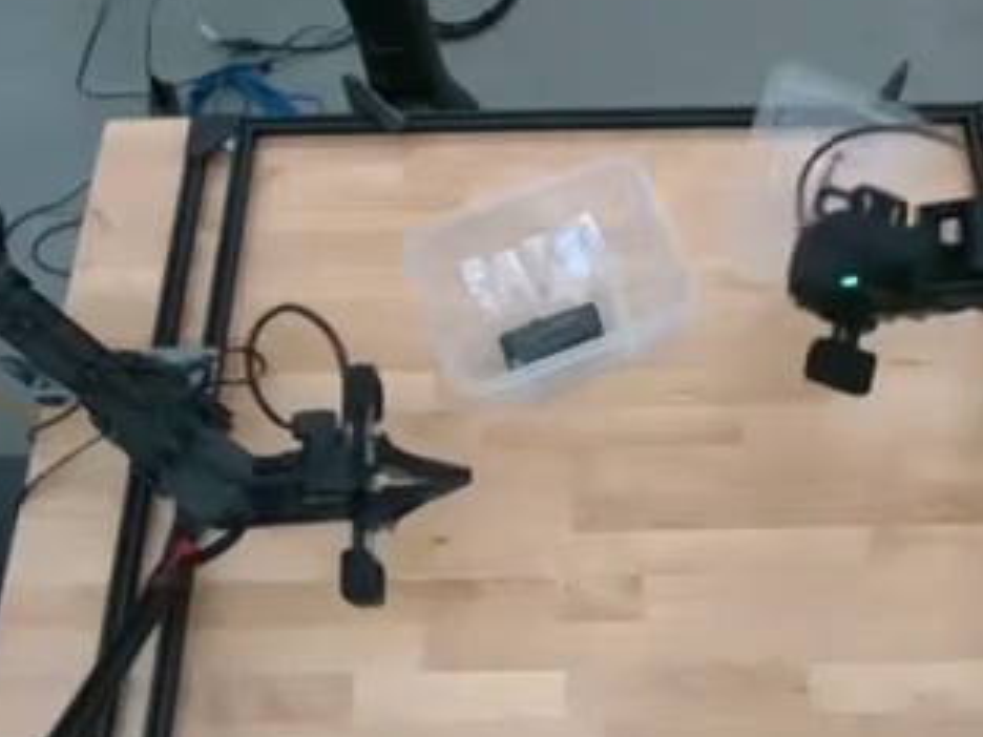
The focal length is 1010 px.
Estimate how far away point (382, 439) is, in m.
0.796
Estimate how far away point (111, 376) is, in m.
0.764
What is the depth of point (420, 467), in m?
0.804
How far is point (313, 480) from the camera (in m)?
0.726
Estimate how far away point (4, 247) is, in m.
0.749
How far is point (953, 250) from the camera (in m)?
0.750
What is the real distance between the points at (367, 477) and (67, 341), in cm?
24.5
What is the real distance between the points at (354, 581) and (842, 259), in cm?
43.7
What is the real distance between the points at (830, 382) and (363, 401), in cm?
39.4
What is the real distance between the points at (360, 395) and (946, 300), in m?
0.461
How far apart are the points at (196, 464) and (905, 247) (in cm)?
54.1
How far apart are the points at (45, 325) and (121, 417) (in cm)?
9.0
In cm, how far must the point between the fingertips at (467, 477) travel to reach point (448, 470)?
1.7
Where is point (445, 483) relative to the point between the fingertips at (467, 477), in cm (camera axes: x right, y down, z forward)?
-1.6, 0.3, -1.2
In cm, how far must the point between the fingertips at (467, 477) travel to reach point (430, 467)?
3.2
